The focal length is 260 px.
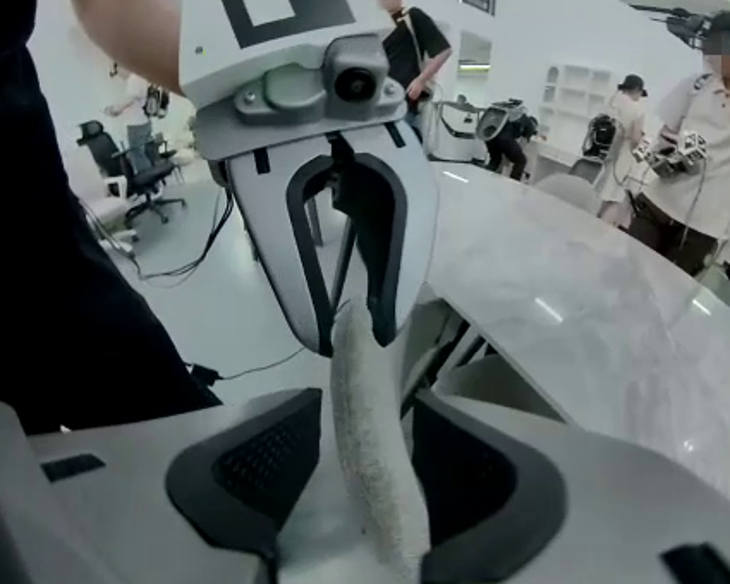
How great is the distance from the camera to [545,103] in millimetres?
2643

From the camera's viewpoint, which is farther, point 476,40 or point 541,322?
point 476,40

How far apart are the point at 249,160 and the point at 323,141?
0.116 feet

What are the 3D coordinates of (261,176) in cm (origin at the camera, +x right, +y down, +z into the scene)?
(-4.6, -5.1, 10.4)

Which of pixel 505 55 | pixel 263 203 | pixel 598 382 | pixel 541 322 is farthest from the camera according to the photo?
pixel 505 55

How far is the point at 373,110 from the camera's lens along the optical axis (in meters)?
0.106

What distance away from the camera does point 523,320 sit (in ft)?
0.916

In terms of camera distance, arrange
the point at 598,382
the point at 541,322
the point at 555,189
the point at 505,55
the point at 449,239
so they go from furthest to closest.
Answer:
the point at 505,55 > the point at 555,189 > the point at 449,239 > the point at 541,322 > the point at 598,382

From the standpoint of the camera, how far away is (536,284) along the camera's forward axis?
0.335 metres

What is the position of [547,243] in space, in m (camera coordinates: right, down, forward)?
(0.358, -0.090, 0.441)

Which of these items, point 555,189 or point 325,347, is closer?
point 325,347

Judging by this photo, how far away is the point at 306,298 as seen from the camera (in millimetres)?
110

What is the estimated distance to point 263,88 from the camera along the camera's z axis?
89 mm

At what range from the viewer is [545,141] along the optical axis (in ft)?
9.496

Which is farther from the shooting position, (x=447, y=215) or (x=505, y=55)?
(x=505, y=55)

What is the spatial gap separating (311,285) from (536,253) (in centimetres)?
44.3

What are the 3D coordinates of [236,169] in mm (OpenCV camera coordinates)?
(-57, -53, 100)

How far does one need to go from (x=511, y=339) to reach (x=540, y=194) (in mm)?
723

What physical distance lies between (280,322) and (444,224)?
1.058m

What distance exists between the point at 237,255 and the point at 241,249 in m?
0.069

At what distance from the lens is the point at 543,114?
2731 millimetres

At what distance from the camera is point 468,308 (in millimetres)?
294

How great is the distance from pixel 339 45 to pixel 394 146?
2.12 inches
